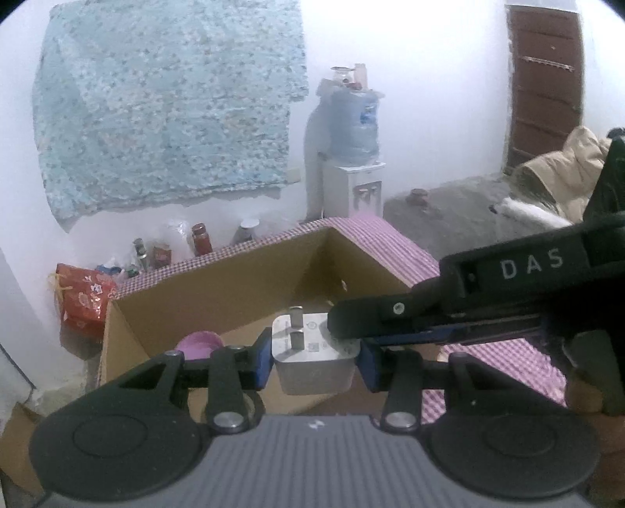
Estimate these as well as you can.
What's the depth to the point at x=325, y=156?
153.3 centimeters

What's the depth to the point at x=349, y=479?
4.2 centimeters

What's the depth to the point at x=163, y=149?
111.9 centimeters

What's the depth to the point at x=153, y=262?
128.6 centimeters

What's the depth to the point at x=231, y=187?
138.0 centimeters

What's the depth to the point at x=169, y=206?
127.5 centimeters

